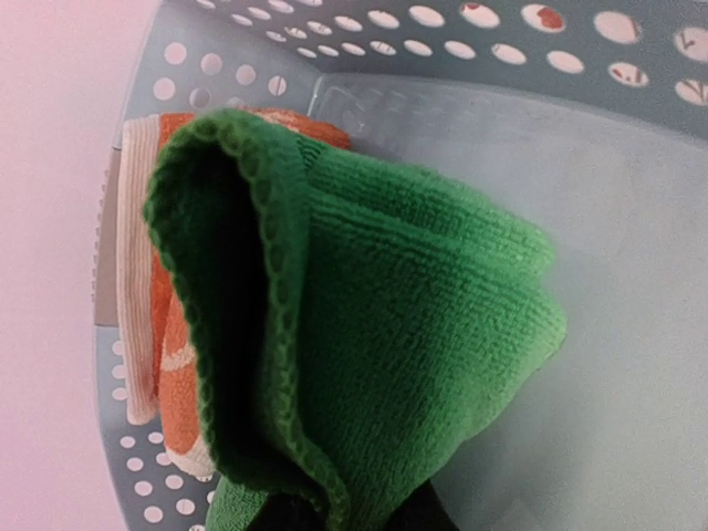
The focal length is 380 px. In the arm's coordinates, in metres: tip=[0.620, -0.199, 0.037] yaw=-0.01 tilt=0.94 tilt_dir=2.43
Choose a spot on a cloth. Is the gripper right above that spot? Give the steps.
Cloth: pixel (160, 384)
Going straight down, the gripper lands at: (351, 450)
Error right in the image ≈ -0.074 m
Error up in the image ≈ 0.008 m
Image right, in the arm's axes = (cos(yaw), sin(yaw)) = (cos(-0.01), sin(-0.01)) = (1.000, -0.010)
Image up, in the arm's axes = (-sin(yaw), cos(yaw)) = (0.010, 1.000)
Move = error right × image right + error up × image up = -0.074 × (1.000, -0.010) + 0.008 × (0.010, 1.000) = (-0.074, 0.009) m
New position = tip + move = (0.620, -0.199) + (-0.074, 0.009) = (0.546, -0.190) m
Distance to move = √((-0.074)² + 0.009²) = 0.075 m
Lined up (within 0.02 m)? 0.075 ≥ 0.02, so no
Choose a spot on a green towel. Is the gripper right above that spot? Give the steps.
Green towel: pixel (409, 318)
Going straight down, the gripper lands at: (351, 450)
Error right in the image ≈ 0.035 m
Error up in the image ≈ 0.039 m
Image right, in the arm's axes = (cos(yaw), sin(yaw)) = (cos(-0.01), sin(-0.01)) = (1.000, -0.010)
Image up, in the arm's axes = (-sin(yaw), cos(yaw)) = (0.010, 1.000)
Move = error right × image right + error up × image up = 0.035 × (1.000, -0.010) + 0.039 × (0.010, 1.000) = (0.035, 0.039) m
New position = tip + move = (0.620, -0.199) + (0.035, 0.039) = (0.655, -0.160) m
Distance to move = √(0.035² + 0.039²) = 0.052 m
Lined up (within 0.02 m)? 0.052 ≥ 0.02, so no
